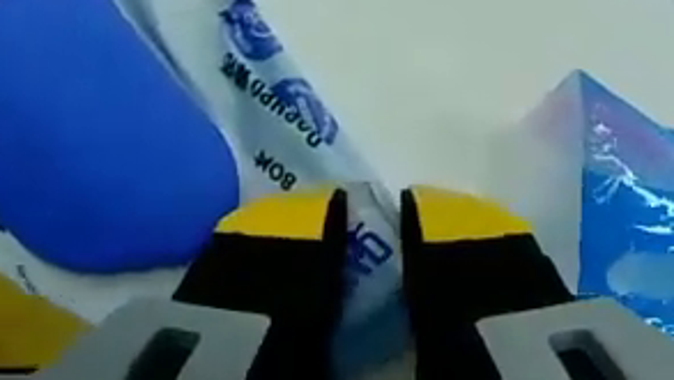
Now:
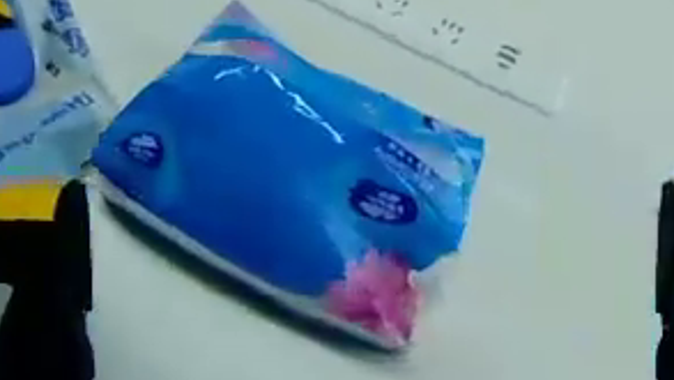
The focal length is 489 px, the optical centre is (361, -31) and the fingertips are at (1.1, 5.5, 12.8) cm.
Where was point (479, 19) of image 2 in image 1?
out of view
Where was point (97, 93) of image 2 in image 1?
[382, 223]
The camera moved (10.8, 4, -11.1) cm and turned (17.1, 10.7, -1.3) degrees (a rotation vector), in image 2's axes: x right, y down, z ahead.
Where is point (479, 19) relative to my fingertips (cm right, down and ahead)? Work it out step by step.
In image 1: out of view, so can't triangulate
Depth by eye ≈ 33.8 cm
Right of the camera ≈ 8.4 cm
Down from the camera ≈ 3.5 cm
From the fingertips = (right, down, depth) − fingertips = (8.4, 3.5, 33.8) − (1.1, 5.5, 12.8) = (7.3, -2.0, 21.0) cm
If I closed now, would that point be between the fingertips? no
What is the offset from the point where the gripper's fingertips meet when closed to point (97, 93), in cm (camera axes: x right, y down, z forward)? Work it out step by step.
In image 1: (382, 223)
Lens distortion: noticeable, but triangulation still works here
Corrected for the turn = (382, 223) rotated by (-17.1, -10.7, 1.3) degrees = (274, 455)
Parallax in y = 455 − 93 = 362 px
Pixels from centre = 455 − (-31) = 486 px
Depth = (focal length × move down − pixels from centre × move ahead) / parallax = (489 × 4 − 486 × (-11.1)) / 362 = (1956 − (-5394.6)) / 362 = 7350.6 / 362 = 20.3 cm
Right of the camera ≈ -12.6 cm
Down from the camera ≈ 5.9 cm
From the fingertips = (right, down, depth) − fingertips = (-12.6, 5.9, 20.3) − (1.1, 5.5, 12.8) = (-13.7, 0.4, 7.5) cm
If I closed now, would that point be between the fingertips? no
